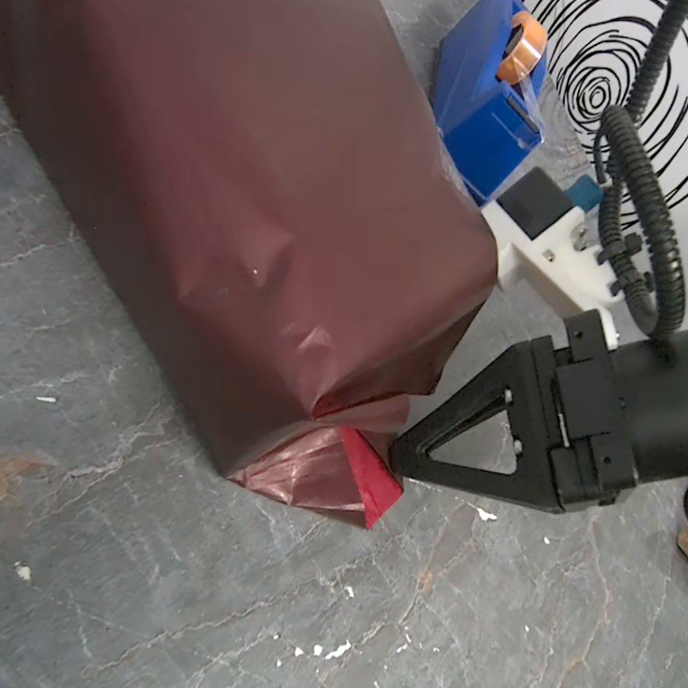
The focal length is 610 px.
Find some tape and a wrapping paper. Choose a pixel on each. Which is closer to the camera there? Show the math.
Tape: at (529, 39), depth ≈ 43.2 cm
Wrapping paper: at (181, 35), depth ≈ 19.4 cm
Compare the depths: 19.4 < 43.2
Closer: wrapping paper
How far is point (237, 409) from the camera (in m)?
0.20
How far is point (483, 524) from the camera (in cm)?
32.9
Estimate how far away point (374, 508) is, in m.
0.28
